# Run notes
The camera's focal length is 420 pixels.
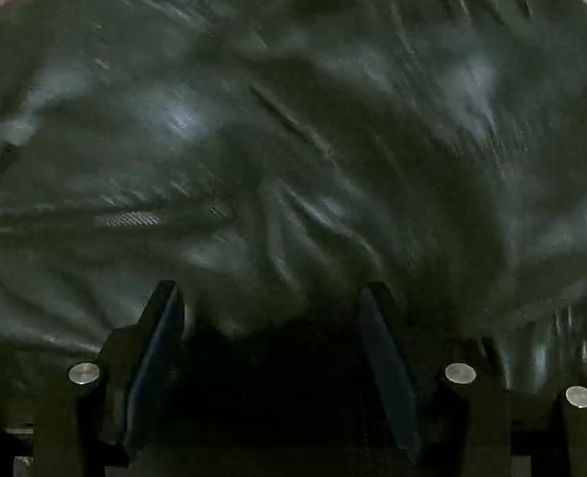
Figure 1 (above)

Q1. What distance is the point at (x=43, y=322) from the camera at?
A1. About 15.6 centimeters.

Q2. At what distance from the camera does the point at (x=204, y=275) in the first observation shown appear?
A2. About 16.4 centimeters.

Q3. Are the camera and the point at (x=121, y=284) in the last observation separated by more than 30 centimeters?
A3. No.

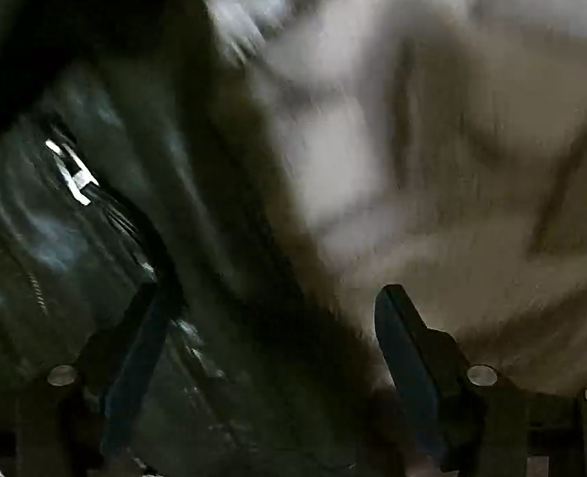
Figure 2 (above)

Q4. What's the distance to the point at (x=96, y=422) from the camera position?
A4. About 7.0 centimeters.

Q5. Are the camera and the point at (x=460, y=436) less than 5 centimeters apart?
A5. No.

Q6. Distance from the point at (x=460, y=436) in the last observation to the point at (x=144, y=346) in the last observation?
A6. About 7.7 centimeters.

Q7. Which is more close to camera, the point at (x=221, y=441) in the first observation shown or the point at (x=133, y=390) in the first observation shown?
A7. The point at (x=133, y=390) in the first observation shown.

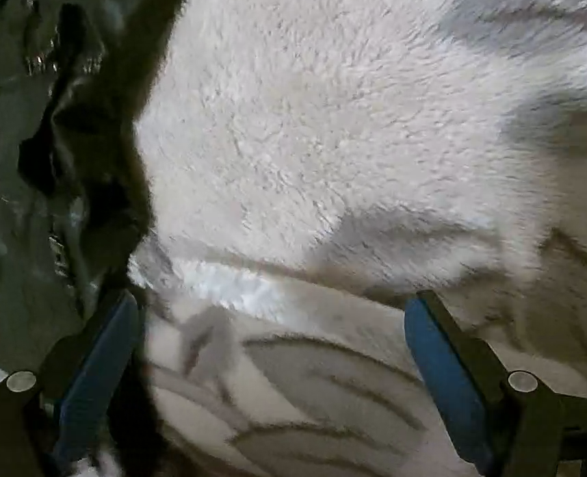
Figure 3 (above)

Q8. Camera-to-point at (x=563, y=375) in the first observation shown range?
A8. About 15.5 centimeters.

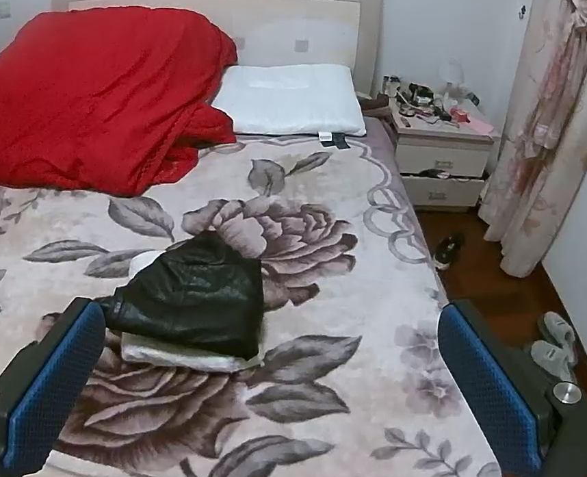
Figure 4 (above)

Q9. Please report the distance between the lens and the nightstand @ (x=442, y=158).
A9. About 137.3 centimeters.

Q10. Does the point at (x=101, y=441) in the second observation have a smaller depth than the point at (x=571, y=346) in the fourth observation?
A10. Yes.

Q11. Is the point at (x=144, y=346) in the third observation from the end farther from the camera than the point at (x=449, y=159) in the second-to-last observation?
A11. No.

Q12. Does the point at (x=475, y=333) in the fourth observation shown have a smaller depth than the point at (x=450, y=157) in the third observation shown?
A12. Yes.

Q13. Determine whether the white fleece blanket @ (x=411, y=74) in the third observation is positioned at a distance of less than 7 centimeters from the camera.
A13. No.

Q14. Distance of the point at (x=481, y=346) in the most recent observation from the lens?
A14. About 10.7 centimeters.

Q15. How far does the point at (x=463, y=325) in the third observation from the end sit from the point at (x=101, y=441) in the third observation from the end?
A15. About 11.1 centimeters.

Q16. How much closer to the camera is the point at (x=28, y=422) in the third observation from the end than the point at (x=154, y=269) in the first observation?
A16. 10.1 centimeters.

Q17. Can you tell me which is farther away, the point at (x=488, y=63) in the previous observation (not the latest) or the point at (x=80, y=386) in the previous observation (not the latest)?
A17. The point at (x=488, y=63) in the previous observation (not the latest).

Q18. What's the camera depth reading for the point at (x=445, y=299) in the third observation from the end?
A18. About 13.0 centimeters.

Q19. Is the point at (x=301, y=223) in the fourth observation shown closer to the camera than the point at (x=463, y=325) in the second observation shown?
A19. No.

